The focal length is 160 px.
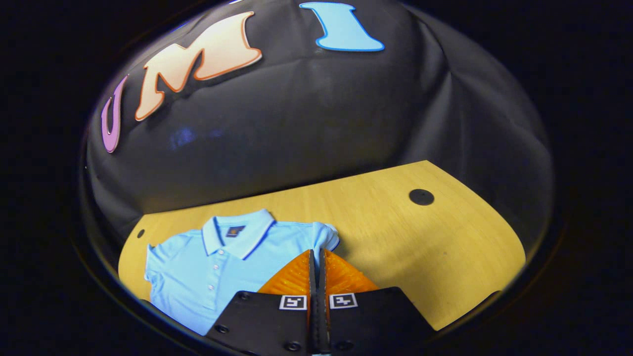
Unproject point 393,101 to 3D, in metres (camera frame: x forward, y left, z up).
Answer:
(0.307, -0.190, 0.227)

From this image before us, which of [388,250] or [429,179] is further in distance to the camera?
[429,179]

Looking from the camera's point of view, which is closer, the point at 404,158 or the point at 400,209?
the point at 400,209

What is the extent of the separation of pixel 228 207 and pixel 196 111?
10.78 inches

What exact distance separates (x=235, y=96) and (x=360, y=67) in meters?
0.271

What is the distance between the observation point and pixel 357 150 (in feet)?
1.213

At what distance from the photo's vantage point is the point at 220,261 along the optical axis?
0.639ft

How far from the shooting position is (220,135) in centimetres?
27.5

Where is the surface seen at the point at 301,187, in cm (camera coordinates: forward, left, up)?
(38.3, 3.8, -1.5)

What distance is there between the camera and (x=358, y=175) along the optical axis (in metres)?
0.384

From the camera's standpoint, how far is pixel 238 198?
0.378 meters

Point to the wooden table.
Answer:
[396,247]

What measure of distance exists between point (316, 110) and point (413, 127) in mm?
290

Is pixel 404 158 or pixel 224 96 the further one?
pixel 404 158

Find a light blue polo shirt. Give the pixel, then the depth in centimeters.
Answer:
[217,272], 17.5 centimeters

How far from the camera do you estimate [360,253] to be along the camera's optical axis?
0.654 ft

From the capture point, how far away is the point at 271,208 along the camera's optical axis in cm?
32.8

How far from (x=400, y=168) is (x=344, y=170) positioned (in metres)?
0.151

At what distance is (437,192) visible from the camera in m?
0.270
